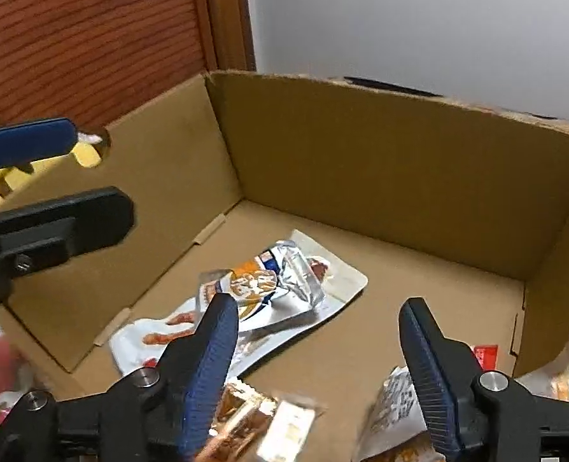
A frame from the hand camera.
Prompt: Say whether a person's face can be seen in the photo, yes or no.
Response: No, no face is visible.

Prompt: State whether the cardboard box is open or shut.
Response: The cardboard box is open.

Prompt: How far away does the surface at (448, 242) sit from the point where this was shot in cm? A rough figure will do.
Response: 27 centimetres.

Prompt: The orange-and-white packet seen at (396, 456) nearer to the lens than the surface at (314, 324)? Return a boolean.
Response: True

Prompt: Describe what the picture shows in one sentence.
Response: Dark gripper fingers are held over a brown cardboard box with several shiny, colourful packets lying in it.

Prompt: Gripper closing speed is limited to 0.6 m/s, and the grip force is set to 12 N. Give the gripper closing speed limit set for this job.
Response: The gripper closing speed limit is 0.6 m/s.

